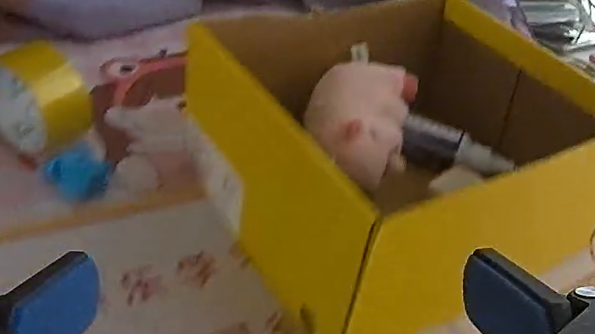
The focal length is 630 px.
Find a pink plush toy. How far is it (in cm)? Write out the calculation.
Location: (357, 105)
Edges: (305, 116), (401, 132)
Size in the image = √((401 - 305)² + (132 - 116)²) = 97 px
True size ≈ 6.9 cm
Depth = focal length × true size / size in the image = 630 × 6.9 / 97 = 44.8 cm
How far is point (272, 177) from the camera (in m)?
0.34
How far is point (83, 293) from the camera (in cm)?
12.6
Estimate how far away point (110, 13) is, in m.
0.63
